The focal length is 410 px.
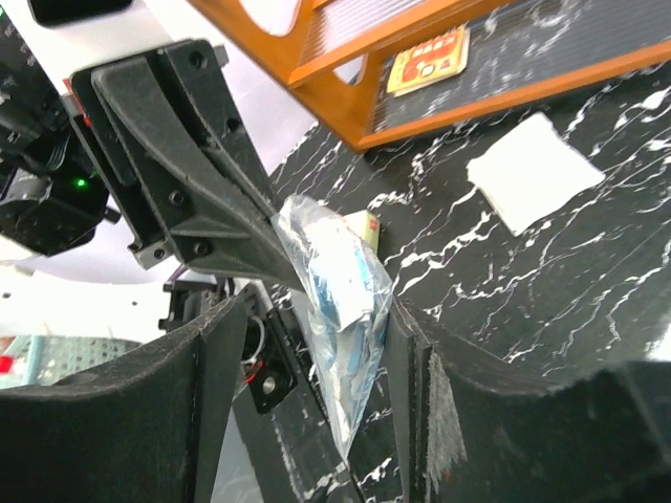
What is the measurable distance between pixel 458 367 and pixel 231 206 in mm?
125

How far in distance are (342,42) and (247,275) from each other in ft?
1.162

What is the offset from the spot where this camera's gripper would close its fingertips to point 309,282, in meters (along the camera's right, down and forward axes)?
(-0.002, -0.007, 0.002)

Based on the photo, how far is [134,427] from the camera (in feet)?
0.212

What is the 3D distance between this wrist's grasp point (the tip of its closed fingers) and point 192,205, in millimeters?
93

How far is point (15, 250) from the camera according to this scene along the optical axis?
298mm

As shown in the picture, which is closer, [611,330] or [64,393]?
[64,393]

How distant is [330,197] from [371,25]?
9.52 inches

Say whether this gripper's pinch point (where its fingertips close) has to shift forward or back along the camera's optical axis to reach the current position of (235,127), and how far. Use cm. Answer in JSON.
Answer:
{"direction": "forward", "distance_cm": 4.2}

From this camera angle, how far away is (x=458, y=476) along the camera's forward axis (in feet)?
0.234

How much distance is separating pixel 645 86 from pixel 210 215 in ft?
1.356

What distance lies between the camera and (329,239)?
0.155 meters

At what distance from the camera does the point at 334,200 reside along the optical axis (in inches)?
23.38

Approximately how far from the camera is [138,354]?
3.51 inches

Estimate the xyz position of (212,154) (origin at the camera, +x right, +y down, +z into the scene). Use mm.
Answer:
(-55, -45, 184)

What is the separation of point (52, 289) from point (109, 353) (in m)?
0.299

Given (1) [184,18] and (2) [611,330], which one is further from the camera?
(1) [184,18]

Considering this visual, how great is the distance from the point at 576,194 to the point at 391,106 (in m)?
0.295

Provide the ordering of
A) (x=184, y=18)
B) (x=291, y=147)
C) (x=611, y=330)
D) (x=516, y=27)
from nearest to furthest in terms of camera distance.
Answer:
(x=611, y=330) → (x=516, y=27) → (x=184, y=18) → (x=291, y=147)

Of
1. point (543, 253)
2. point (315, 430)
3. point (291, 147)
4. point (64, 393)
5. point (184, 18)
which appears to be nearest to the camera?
point (64, 393)

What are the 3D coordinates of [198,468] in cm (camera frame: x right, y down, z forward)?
(-3.2, 5.0, 9.6)

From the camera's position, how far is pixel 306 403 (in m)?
0.485

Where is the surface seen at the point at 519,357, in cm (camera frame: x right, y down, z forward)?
(15.9, 8.9, 35.6)

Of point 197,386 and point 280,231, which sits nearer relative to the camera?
point 197,386

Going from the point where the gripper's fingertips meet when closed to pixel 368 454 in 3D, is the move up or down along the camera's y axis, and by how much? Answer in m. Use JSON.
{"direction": "down", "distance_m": 0.182}

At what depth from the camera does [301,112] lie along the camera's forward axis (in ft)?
2.307

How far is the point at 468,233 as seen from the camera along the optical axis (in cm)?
43.6
